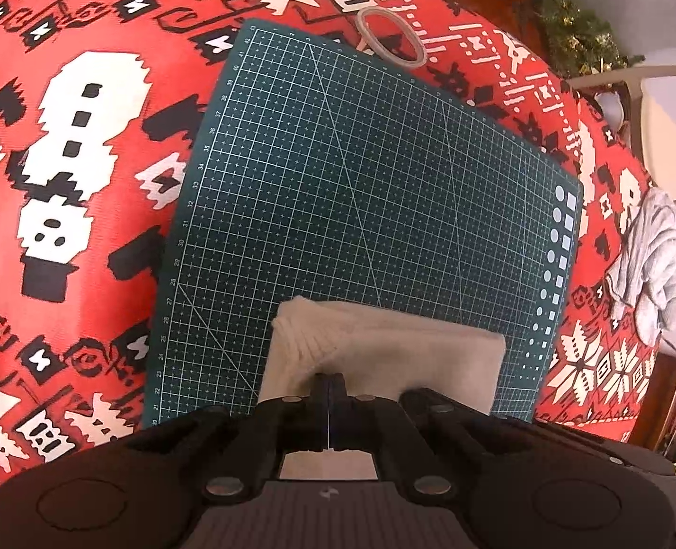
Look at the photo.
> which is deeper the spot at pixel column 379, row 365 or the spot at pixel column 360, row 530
the spot at pixel column 379, row 365
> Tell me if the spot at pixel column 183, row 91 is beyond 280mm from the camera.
no
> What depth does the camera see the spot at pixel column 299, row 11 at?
approx. 176mm
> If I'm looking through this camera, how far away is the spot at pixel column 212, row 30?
approx. 161mm
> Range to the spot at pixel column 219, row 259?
approx. 175mm
